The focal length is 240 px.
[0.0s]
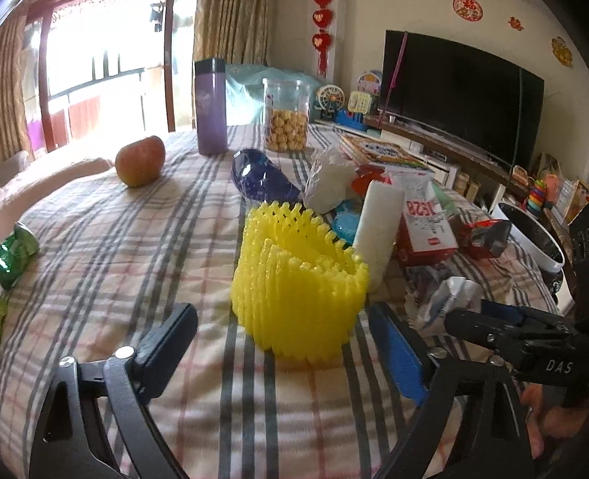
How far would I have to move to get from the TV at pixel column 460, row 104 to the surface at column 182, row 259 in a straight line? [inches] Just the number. 69.6
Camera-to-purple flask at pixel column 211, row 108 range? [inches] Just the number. 14.6
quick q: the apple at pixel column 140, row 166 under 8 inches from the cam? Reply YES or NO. NO
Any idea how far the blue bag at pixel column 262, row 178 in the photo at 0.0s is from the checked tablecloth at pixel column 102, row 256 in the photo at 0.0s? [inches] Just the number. 7.3
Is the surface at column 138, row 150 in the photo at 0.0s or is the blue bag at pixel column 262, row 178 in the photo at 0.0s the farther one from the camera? surface at column 138, row 150 in the photo at 0.0s
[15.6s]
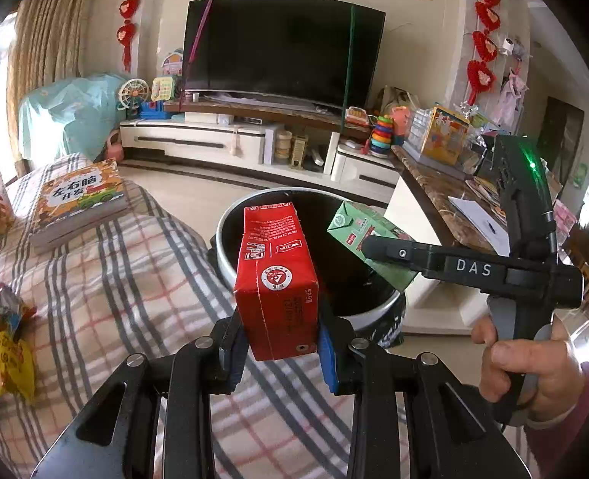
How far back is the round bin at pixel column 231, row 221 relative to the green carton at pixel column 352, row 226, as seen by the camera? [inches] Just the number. 2.4
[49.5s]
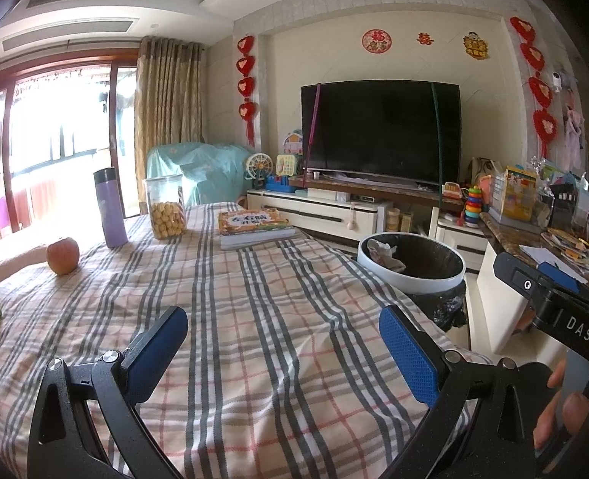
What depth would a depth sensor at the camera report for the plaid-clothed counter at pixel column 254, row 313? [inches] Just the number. 10.9
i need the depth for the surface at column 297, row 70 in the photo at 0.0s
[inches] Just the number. 80.6
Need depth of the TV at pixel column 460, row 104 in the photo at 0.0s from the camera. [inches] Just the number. 42.5
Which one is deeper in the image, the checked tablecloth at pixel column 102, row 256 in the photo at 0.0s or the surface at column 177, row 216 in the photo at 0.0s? surface at column 177, row 216 in the photo at 0.0s
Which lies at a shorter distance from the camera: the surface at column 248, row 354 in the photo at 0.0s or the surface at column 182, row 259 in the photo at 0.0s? surface at column 248, row 354 in the photo at 0.0s
